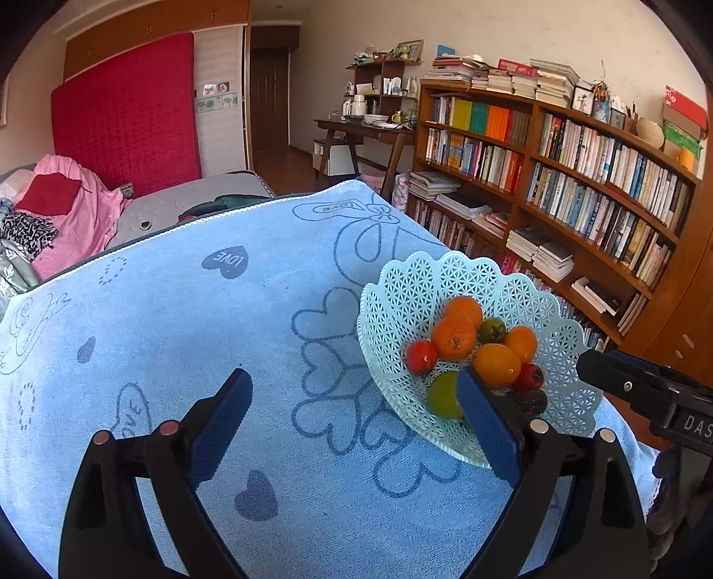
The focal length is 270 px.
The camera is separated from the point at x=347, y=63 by 229.9 centimeters.
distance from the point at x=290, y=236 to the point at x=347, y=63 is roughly 318.9 centimeters
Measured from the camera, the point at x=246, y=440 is 17.1 centimeters away.
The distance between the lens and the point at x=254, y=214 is 43.0 centimeters.
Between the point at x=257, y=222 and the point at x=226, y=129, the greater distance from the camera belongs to the point at x=226, y=129.
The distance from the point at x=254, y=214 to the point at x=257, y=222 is 3.5 centimeters.
